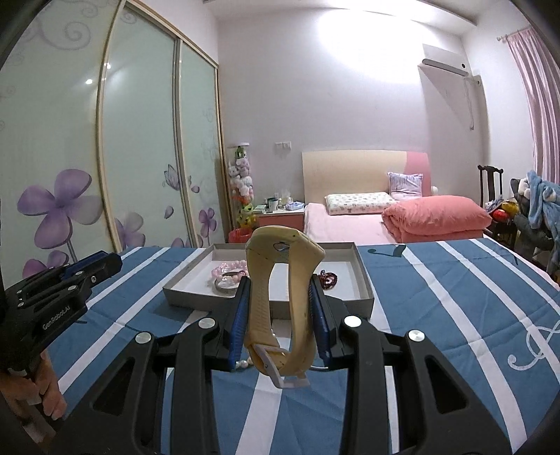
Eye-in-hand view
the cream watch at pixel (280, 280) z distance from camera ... 0.4 m
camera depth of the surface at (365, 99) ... 1.9 m
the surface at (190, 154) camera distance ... 1.7 m
